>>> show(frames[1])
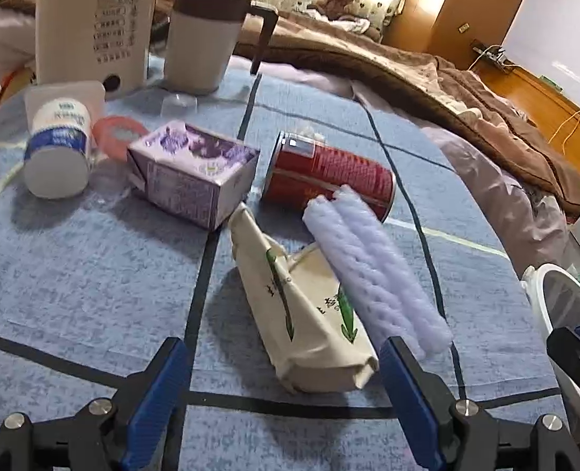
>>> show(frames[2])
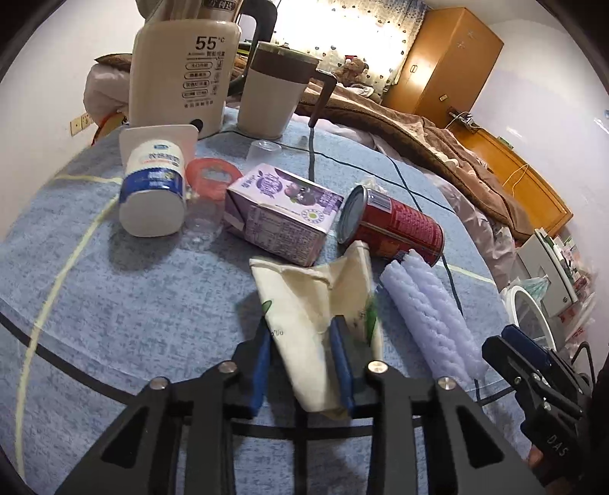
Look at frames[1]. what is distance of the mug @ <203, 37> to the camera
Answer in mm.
Roughly 289 millimetres.
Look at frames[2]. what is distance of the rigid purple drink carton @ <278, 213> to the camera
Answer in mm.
Roughly 138 millimetres.
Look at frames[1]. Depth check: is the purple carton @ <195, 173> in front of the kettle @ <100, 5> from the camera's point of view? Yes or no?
Yes.
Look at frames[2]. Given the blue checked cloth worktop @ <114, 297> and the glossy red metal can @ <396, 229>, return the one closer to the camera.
The blue checked cloth worktop.
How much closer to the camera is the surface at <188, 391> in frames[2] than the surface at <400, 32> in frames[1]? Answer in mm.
1997 millimetres.
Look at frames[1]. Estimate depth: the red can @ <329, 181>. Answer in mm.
Roughly 203 millimetres.
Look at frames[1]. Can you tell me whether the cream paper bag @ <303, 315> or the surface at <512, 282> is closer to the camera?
The cream paper bag @ <303, 315>.
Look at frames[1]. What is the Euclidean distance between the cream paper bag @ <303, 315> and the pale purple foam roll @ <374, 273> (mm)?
Roughly 56 millimetres.
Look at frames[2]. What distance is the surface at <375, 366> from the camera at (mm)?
Roughly 78 millimetres.
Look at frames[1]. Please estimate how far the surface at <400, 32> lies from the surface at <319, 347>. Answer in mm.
Roughly 2684 millimetres.
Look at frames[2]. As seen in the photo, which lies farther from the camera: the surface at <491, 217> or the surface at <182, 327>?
The surface at <491, 217>.
